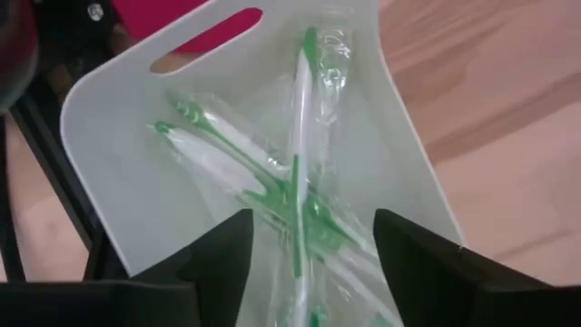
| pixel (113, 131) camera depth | 0.139 m |
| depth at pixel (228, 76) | 0.173 m |
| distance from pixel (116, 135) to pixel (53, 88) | 0.107 m |
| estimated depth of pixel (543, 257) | 0.184 m |
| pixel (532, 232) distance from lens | 0.183 m |
